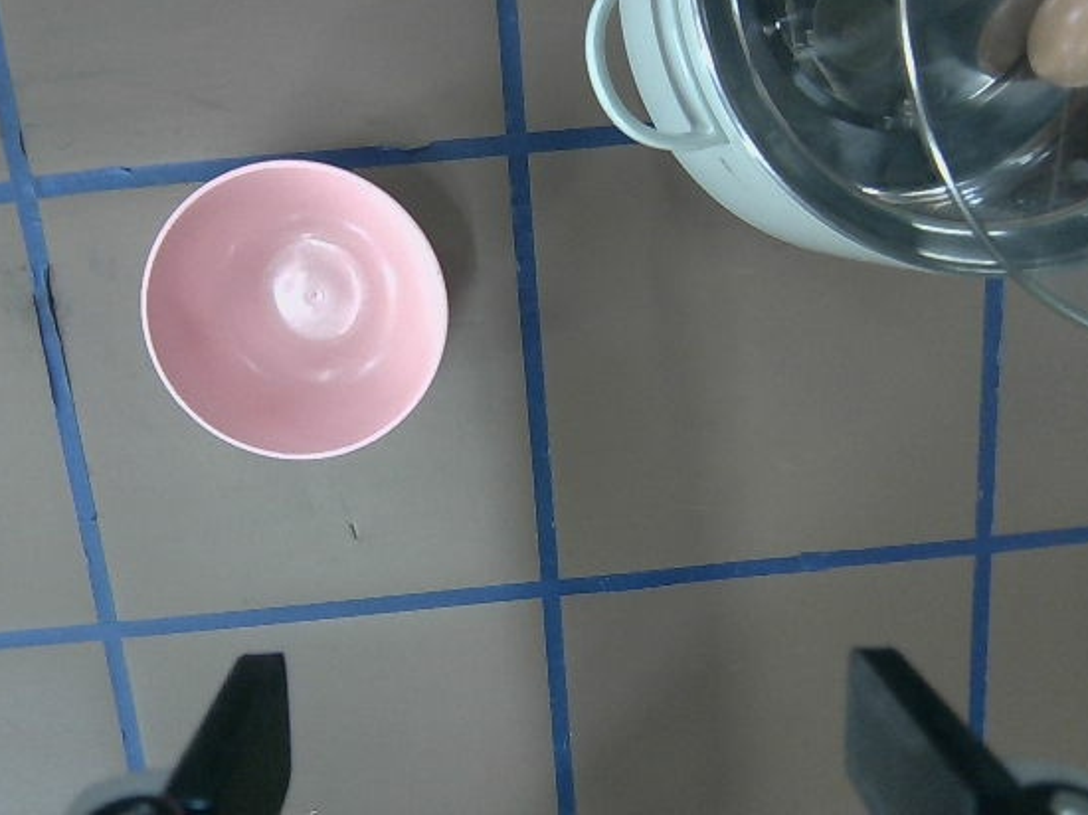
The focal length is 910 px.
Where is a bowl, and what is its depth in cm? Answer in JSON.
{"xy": [297, 309], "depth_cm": 45.0}
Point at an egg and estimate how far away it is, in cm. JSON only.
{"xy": [1075, 22], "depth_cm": 37.4}
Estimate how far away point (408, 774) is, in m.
0.52
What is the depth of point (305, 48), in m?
0.43
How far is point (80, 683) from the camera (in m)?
0.50
